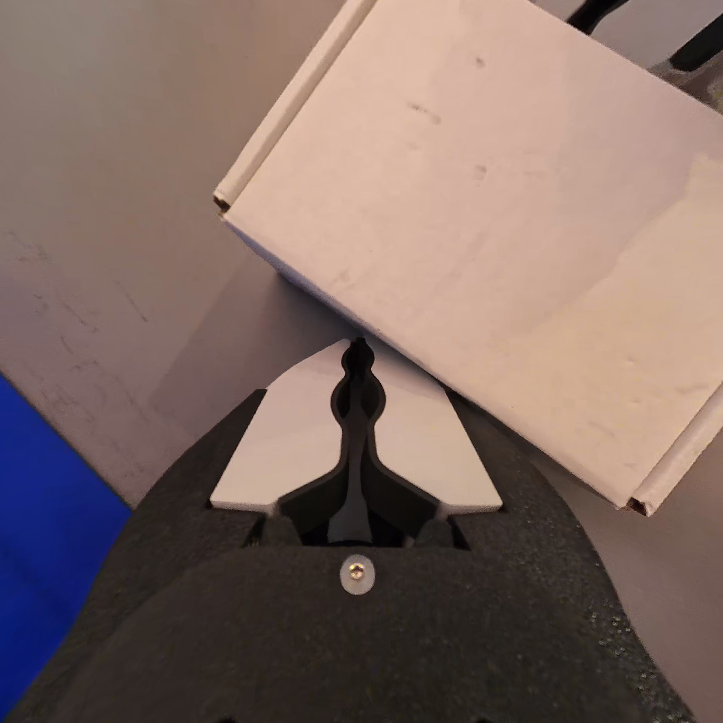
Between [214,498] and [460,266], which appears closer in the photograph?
[214,498]

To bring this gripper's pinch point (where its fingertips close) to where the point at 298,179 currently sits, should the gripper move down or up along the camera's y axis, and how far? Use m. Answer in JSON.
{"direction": "up", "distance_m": 0.047}

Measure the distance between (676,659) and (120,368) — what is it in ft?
0.967

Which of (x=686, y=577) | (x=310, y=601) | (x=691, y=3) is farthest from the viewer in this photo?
(x=686, y=577)

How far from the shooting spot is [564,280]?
0.086 meters

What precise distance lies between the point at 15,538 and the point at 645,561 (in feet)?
0.840

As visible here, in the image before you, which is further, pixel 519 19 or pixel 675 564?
pixel 675 564

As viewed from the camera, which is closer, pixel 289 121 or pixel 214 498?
pixel 214 498

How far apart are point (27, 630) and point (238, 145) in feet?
0.673

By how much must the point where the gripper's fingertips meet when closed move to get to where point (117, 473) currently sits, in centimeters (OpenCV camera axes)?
(-12.7, 6.7, 1.5)

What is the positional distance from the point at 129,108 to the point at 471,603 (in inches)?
9.60

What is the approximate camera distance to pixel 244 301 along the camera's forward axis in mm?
152

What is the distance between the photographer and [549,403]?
0.086m

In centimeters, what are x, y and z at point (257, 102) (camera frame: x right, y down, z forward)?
(-5.2, -12.9, 15.1)

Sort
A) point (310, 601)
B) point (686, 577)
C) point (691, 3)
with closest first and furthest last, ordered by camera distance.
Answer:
point (310, 601)
point (691, 3)
point (686, 577)

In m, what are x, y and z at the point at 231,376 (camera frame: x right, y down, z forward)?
(-0.065, 0.008, 0.153)

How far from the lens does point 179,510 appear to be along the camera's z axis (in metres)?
0.062

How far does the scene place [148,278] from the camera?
15.7cm

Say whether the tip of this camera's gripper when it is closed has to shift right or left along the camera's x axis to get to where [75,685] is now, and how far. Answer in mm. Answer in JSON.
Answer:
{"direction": "left", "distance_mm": 36}

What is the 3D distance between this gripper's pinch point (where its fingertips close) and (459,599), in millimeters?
108

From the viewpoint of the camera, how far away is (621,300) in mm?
85

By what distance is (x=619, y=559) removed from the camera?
0.136 meters

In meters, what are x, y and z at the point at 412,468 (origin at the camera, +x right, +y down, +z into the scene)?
(0.012, 0.025, 0.072)

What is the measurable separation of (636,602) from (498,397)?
0.446ft

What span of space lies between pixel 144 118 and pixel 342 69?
131mm

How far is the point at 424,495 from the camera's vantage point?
0.215ft

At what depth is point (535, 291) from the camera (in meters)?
0.087
